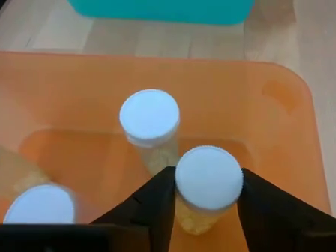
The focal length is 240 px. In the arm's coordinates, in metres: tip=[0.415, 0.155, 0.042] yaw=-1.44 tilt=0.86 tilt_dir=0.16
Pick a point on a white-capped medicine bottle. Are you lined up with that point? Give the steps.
White-capped medicine bottle: at (207, 180)
Going straight down, the gripper lands at: (207, 180)
Gap right in the picture ~ -0.001 m
Gap up in the picture ~ -0.007 m
Picture right, in the arm's axes = (cos(yaw), sin(yaw)) = (cos(-1.44), sin(-1.44)) = (0.130, -0.991)
Picture up, in the arm's axes = (-sin(yaw), cos(yaw)) = (0.991, 0.130)
Move = gap right * picture right + gap up * picture up = -0.001 * (0.130, -0.991) + (-0.007) * (0.991, 0.130) = (-0.007, 0.000) m
Goal = tip + move = (0.415, 0.155) + (-0.007, 0.000) = (0.408, 0.155) m
Distance to move = sqrt((-0.007)**2 + 0.000**2) = 0.007 m
Lined up (within 0.02 m)? 0.007 < 0.02, so yes
